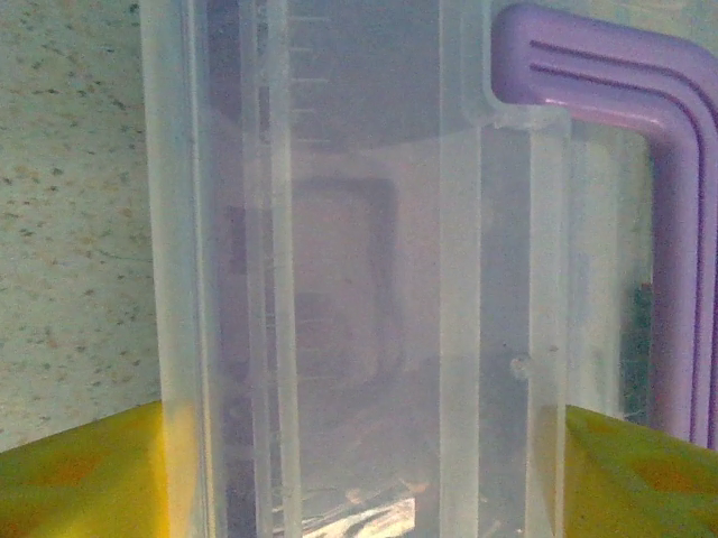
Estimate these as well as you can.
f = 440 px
Compared with the surface at column 147, row 204, is the surface at column 589, row 457 closer to the camera?
yes

How much distance separates the camera from the surface at column 117, row 177?
0.180 m

Which object has the greater depth, the surface at column 12, row 145 or the surface at column 643, row 455?
the surface at column 12, row 145

From this vantage point, how far off is the surface at column 100, row 376?
0.182 m

What's the range from the camera to the surface at column 36, row 61?
0.167 m

How far are the surface at column 36, row 61 and the surface at column 643, row 455 from each other?
0.225 m

The surface at column 100, row 376 is how far from the surface at column 589, row 457?
0.183 m

